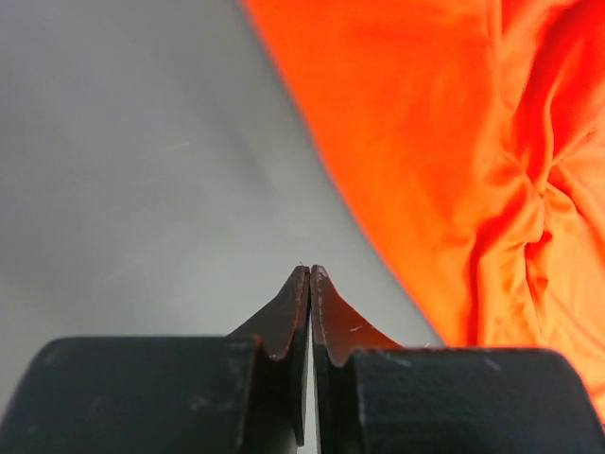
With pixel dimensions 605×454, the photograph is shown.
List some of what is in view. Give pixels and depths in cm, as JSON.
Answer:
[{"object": "orange cloth", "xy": [444, 143], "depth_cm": 19.5}]

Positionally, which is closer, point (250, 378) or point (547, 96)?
point (250, 378)

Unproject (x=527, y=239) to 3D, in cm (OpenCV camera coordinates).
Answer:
(15.2, 0.8, 25.2)

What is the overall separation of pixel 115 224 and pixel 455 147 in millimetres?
179

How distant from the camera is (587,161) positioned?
9.34 inches

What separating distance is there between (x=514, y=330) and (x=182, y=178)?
262mm

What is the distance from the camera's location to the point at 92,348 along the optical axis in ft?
0.112

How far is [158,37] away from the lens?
0.155 meters

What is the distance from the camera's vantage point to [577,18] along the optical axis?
0.195 metres

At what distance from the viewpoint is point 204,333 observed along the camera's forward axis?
21.9cm

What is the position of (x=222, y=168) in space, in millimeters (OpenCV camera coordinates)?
(-42, -29, 184)

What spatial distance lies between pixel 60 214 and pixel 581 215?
32.0 cm

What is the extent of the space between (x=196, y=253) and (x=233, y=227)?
24 millimetres

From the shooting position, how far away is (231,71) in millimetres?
168

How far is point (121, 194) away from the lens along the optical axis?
176 millimetres

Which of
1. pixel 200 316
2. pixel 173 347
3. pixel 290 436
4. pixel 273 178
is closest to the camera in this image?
pixel 173 347

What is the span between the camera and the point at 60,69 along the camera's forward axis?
150mm

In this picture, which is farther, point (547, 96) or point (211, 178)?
point (547, 96)
